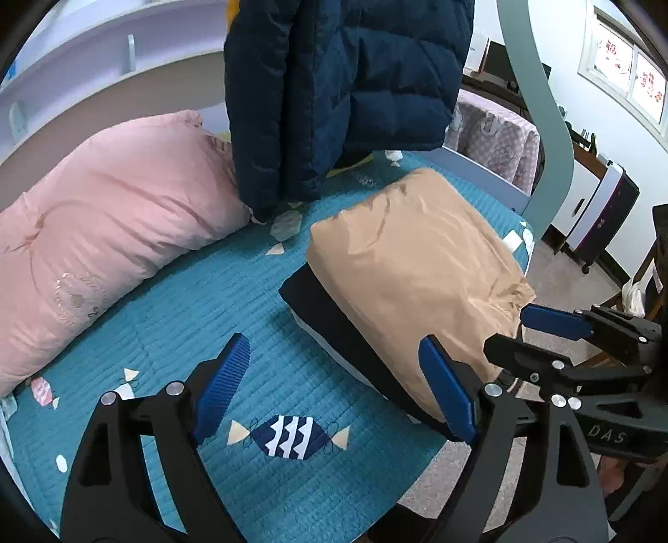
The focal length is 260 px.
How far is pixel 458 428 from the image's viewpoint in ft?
0.22

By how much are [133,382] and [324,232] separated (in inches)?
14.36

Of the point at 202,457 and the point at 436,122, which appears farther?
the point at 436,122

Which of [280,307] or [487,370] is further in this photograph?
[280,307]

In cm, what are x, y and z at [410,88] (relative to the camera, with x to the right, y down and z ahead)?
(14.6, -34.9, 38.5)

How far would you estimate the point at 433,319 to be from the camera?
0.615 feet

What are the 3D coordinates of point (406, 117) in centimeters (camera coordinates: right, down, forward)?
(14.1, -30.0, 42.7)

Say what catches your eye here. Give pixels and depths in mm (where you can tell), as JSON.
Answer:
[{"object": "darker folded garment", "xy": [330, 317], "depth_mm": 264}, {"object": "folded tan garment", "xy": [417, 267], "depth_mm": 204}, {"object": "pink pillow", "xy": [104, 234]}, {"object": "teal bed cover", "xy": [175, 317], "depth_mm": 359}, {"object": "navy puffer jacket", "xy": [342, 83], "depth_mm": 308}]

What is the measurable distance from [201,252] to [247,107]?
0.30m

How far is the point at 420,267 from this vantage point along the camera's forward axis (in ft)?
0.67

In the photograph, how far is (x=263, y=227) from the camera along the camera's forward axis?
508mm

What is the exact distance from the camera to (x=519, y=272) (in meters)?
0.26

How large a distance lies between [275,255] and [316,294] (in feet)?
0.71

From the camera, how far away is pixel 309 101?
0.26m

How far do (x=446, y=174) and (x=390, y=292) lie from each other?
2.196 feet

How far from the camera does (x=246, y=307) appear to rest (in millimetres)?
387

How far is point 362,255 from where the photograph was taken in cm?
20.4
